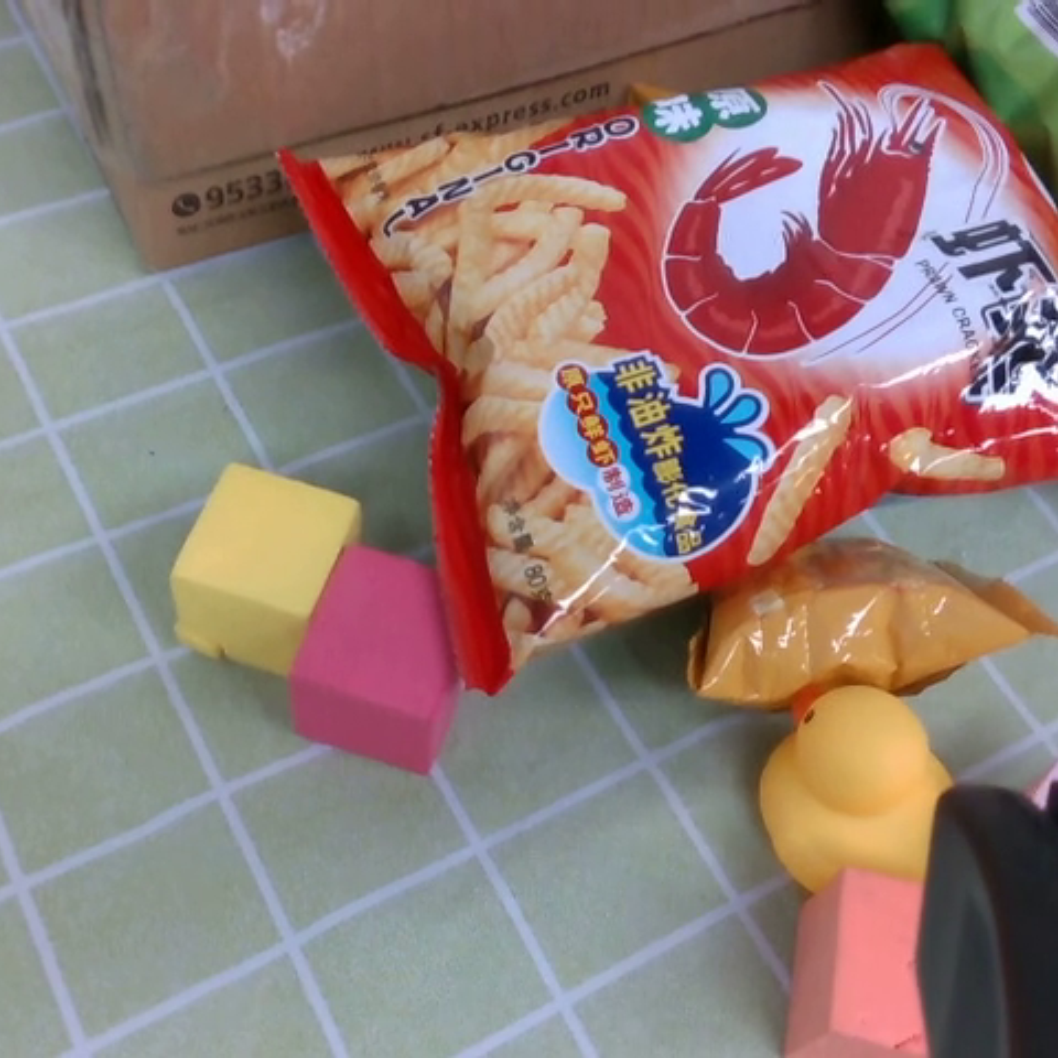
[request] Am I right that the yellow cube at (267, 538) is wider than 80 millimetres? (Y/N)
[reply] N
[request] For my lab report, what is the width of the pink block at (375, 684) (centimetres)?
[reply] 3.8 centimetres
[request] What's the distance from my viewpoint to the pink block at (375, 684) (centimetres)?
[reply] 30.7 centimetres
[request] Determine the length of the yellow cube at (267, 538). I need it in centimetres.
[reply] 5.2 centimetres
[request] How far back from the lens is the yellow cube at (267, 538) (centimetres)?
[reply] 32.4 centimetres
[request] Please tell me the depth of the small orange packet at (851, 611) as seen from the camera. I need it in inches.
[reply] 12.8 inches
